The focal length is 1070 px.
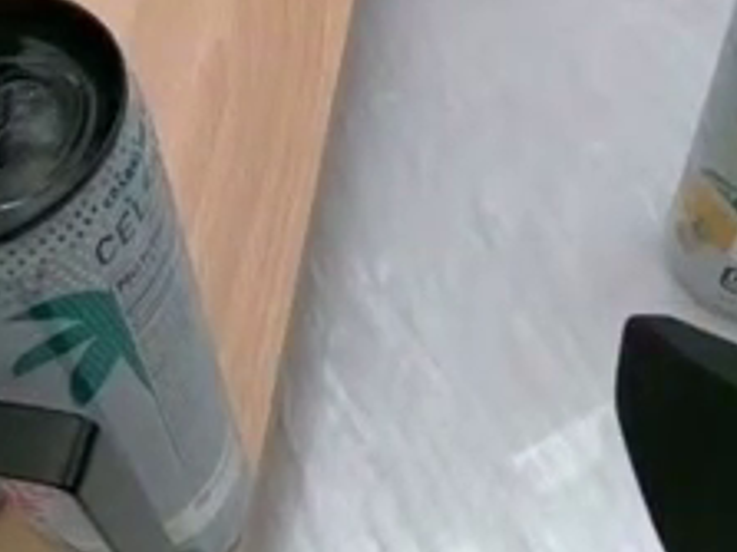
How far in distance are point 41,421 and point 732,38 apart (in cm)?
22.1

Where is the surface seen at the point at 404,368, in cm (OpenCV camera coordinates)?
(1.0, 3.0, 35.7)

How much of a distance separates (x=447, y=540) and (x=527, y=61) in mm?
198

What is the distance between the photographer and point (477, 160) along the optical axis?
15.89 inches

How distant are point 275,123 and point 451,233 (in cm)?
7.6

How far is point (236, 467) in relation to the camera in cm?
25.4

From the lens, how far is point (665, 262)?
1.234 ft

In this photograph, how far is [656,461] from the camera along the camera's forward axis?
0.106 m

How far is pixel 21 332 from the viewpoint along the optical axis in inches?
6.10

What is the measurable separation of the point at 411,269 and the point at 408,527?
92 millimetres

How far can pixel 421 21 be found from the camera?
0.446m

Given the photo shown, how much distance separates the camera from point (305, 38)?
37.7 cm

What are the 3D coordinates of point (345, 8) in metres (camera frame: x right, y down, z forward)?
(-0.009, -0.097, 0.385)

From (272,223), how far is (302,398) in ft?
0.196

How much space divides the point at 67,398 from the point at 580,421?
0.680 ft

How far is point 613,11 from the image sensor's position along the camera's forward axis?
0.445 meters

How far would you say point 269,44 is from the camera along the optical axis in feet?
1.229

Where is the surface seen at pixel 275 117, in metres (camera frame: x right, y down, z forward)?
(-0.032, -0.053, 0.356)

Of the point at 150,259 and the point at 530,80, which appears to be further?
the point at 530,80
